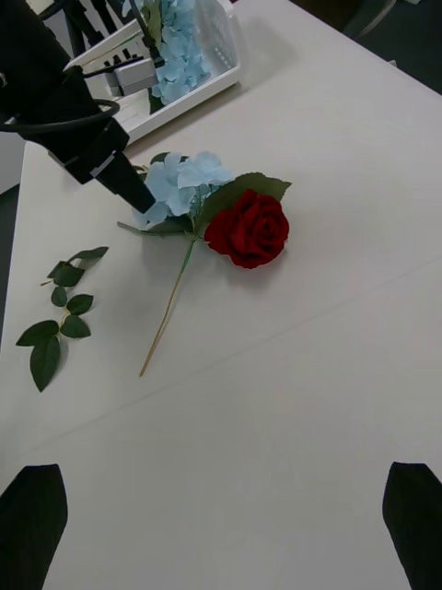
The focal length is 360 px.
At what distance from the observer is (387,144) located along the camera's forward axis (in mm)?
461

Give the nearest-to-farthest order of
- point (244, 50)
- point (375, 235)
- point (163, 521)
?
point (163, 521) < point (375, 235) < point (244, 50)

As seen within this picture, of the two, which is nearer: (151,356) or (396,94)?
(151,356)

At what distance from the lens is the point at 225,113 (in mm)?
646

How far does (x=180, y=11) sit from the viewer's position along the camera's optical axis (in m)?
0.649

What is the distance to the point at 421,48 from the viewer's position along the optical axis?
1.638m

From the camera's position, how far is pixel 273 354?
377 millimetres

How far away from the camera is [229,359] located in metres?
0.394

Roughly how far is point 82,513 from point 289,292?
32.0 centimetres

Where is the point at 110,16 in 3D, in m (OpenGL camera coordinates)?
(-0.302, 0.804, -1.027)

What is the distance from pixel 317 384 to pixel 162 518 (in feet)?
0.631

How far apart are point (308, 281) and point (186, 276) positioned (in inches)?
6.40

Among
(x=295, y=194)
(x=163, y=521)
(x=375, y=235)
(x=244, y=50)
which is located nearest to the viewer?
(x=163, y=521)

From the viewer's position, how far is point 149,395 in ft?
1.345

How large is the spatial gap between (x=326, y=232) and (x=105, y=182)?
25.3 cm

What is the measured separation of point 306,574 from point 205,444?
132 millimetres

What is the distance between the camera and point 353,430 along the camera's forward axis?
313mm

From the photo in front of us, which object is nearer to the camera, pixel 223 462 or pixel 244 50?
pixel 223 462

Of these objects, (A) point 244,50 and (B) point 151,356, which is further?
(A) point 244,50

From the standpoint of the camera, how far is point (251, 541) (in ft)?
0.984

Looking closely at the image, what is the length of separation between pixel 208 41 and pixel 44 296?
632 mm

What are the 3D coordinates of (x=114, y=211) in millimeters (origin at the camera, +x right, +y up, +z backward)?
(-176, 147, -627)

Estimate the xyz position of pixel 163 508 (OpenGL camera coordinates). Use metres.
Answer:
(-0.050, -0.201, -0.341)
